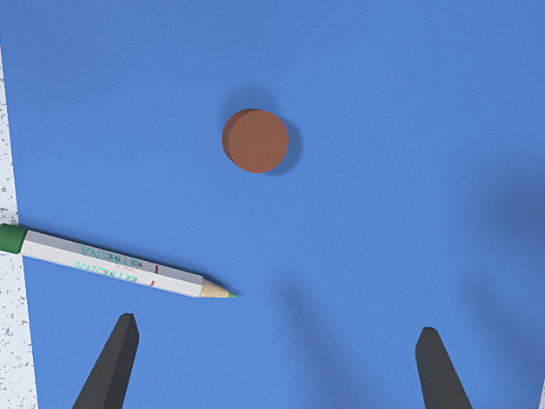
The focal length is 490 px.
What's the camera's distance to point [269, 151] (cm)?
18.6 cm or so.

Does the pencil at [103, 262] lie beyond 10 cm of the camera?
yes

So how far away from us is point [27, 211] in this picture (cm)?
About 17.5 cm from the camera.

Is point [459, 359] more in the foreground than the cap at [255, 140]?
no

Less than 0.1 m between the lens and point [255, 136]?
no

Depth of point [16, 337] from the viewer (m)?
Estimated at 0.185 m.

